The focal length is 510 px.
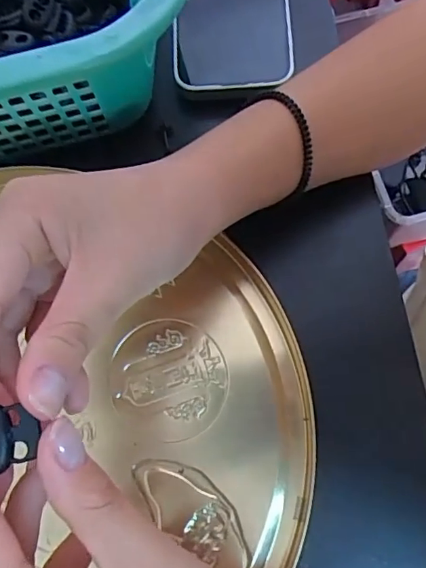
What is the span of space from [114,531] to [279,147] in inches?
6.83

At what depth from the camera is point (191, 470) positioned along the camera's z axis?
0.837 ft

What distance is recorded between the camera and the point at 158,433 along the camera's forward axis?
0.26 meters

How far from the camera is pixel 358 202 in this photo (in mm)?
329

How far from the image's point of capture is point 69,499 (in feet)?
0.50

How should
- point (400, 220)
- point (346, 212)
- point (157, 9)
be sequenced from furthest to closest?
point (400, 220) > point (346, 212) > point (157, 9)

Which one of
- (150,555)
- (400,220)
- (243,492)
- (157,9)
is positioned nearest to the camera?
(150,555)

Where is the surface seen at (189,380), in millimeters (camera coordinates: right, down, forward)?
(-12, 51, 271)

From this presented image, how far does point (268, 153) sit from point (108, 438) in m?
0.16

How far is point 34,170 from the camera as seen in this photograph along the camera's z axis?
0.30m

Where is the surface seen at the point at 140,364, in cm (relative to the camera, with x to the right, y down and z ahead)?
(-3.9, 4.4, 27.4)

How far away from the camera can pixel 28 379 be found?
6.24 inches

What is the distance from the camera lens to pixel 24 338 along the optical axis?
0.680 feet

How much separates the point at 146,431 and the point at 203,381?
39 millimetres

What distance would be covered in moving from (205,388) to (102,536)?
123mm

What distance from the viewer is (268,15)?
1.519 ft

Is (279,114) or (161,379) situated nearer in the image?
(279,114)

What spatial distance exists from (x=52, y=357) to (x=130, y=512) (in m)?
0.06

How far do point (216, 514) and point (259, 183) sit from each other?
0.16 m

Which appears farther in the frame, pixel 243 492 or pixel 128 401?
pixel 243 492

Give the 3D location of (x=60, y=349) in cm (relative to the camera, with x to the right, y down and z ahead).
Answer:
(-5.0, 2.1, 16.7)

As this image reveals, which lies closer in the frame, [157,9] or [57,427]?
[57,427]

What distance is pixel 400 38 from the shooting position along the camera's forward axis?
0.938 feet
